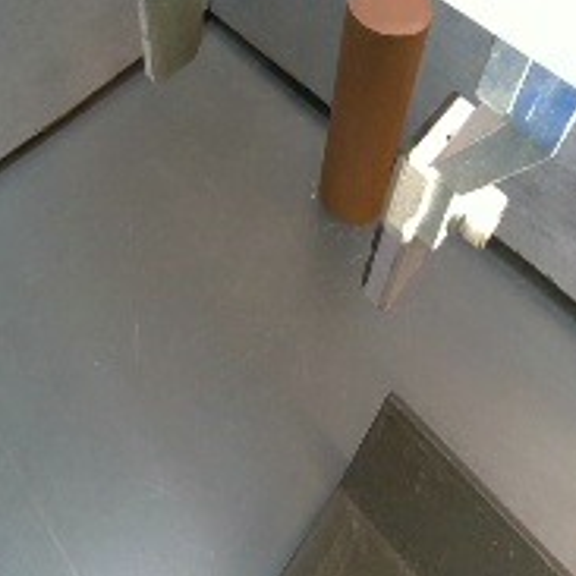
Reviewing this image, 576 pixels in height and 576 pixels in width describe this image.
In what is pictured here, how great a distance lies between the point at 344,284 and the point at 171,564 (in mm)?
145

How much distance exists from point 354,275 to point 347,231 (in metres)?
0.025

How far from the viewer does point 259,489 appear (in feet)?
0.769

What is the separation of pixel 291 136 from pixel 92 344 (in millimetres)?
168

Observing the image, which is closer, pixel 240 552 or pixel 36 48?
pixel 240 552

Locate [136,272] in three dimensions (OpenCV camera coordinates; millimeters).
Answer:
(-88, -7, 279)

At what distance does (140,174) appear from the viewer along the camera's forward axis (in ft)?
1.023

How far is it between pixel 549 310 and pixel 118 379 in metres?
0.241

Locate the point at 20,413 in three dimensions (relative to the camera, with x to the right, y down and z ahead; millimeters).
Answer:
(-134, 48, 236)

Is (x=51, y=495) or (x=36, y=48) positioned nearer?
(x=51, y=495)

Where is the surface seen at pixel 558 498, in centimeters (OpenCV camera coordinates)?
(12.6, 7.4, 24.8)

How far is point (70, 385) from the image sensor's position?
24.6cm

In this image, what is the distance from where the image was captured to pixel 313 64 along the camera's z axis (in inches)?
13.56

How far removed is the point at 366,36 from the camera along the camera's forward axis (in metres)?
0.230

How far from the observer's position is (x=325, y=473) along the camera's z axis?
0.241m

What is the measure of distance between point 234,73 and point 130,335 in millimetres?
179

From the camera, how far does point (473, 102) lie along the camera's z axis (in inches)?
11.91

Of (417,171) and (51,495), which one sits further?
(51,495)

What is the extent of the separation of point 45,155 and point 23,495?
0.171 m

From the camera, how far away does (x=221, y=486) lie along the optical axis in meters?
0.233

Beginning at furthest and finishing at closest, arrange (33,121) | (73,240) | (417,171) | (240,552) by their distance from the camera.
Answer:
1. (33,121)
2. (73,240)
3. (240,552)
4. (417,171)

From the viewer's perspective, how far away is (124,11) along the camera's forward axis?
0.339 metres

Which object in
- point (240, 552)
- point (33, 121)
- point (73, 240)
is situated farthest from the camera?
point (33, 121)
